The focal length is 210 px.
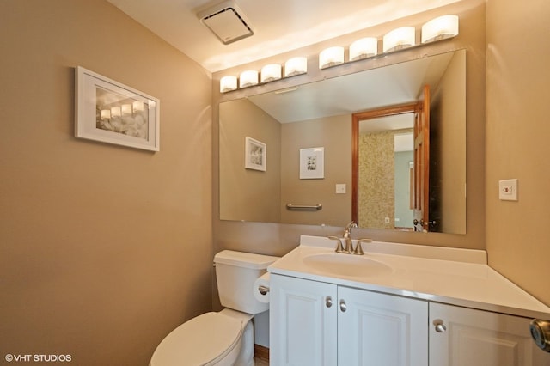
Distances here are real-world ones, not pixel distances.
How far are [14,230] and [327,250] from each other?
151cm

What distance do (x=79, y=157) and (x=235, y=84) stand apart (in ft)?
3.81

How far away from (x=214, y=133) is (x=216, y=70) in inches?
21.3

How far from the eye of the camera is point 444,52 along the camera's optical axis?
1.18m

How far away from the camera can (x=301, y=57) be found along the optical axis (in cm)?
151

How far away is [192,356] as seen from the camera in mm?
1070

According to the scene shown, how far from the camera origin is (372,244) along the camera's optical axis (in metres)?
1.31

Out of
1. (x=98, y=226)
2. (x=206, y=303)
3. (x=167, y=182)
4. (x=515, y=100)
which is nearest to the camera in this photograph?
(x=515, y=100)

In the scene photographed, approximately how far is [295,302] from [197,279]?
974 millimetres

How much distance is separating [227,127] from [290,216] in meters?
0.91

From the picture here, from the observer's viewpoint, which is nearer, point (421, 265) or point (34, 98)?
point (34, 98)

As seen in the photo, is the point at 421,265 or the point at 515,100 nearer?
the point at 515,100

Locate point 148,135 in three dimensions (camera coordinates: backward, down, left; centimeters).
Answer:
(-133, -30, 79)

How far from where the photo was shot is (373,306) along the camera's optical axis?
35.6 inches

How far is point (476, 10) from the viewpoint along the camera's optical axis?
1.13m

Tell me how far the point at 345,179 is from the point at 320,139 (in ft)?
1.10

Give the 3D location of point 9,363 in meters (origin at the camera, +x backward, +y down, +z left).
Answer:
(-0.84, 0.71, 1.04)

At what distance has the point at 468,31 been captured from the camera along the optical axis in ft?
3.76

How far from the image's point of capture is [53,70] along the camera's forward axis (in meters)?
0.96

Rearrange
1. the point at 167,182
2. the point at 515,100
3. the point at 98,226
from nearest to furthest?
the point at 515,100
the point at 98,226
the point at 167,182

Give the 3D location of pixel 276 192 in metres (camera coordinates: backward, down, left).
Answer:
(-1.67, 0.08, -0.01)

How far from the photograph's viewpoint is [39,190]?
92 cm

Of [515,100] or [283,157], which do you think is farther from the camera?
[283,157]
